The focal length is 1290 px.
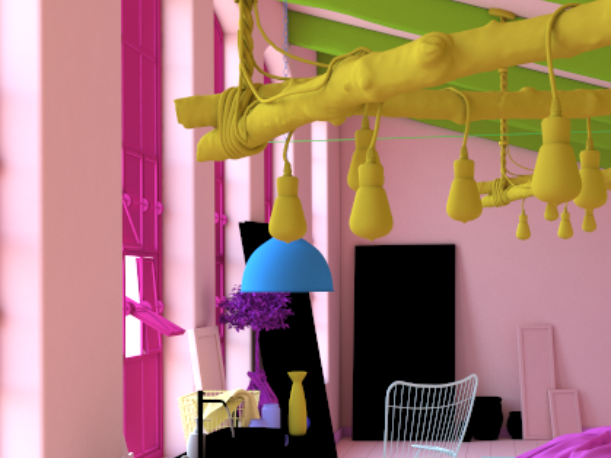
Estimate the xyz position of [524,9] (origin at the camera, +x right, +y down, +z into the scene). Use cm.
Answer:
(149, -149, 878)

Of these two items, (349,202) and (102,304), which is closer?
(102,304)

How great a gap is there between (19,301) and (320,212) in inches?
346

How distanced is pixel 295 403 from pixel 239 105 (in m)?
4.51

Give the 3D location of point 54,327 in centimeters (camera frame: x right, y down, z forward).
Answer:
(-101, 40, 532)

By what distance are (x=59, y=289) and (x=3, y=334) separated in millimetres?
300

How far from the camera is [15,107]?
525 cm

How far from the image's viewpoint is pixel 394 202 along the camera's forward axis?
14.8 meters

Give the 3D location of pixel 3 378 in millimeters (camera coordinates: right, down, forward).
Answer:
(-1196, 596, 5215)

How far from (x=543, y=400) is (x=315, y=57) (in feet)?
15.1

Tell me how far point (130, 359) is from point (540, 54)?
485cm

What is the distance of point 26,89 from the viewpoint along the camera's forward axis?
207 inches

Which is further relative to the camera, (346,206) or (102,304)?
(346,206)

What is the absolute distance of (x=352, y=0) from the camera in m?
9.22

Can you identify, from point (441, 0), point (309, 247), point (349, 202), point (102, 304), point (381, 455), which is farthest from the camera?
point (349, 202)

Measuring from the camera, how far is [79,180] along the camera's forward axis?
5.67 meters

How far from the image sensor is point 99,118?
597 cm

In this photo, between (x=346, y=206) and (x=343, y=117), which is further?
(x=346, y=206)

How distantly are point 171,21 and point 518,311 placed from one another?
7747mm

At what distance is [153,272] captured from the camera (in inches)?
303

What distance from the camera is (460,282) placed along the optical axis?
14.7 meters

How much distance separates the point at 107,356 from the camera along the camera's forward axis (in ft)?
19.7

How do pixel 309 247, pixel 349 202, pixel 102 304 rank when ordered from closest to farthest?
1. pixel 102 304
2. pixel 309 247
3. pixel 349 202
